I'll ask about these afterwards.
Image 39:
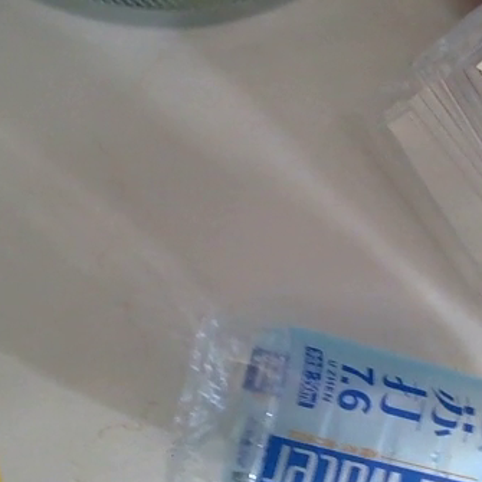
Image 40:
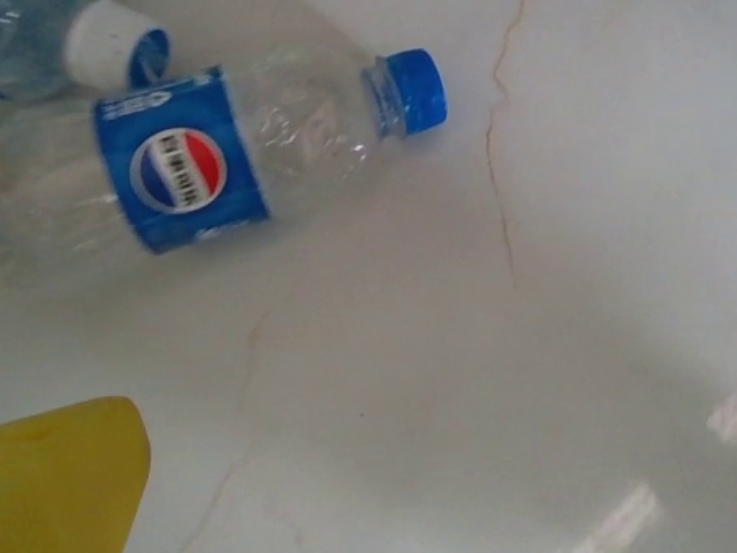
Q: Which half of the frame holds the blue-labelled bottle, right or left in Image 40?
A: Left
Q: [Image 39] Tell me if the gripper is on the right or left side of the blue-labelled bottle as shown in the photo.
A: Left
